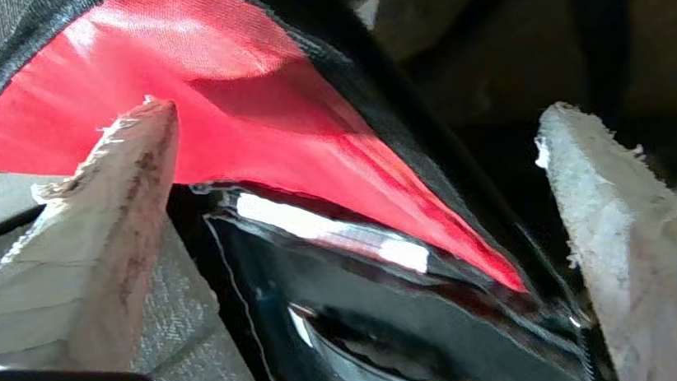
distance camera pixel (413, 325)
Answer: 11.5 inches
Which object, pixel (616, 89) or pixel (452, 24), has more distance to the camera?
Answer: Pixel (452, 24)
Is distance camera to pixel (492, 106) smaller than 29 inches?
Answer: Yep
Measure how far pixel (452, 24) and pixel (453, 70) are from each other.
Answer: 1.3 inches
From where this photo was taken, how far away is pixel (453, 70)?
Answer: 14.6 inches
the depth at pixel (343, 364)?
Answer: 13.4 inches
